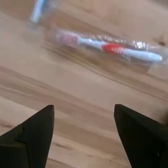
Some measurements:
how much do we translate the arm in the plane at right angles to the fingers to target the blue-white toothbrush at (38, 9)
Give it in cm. 5.9 centimeters to the left / 8.0 centimeters up
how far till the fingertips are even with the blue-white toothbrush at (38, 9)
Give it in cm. 14.6 centimeters
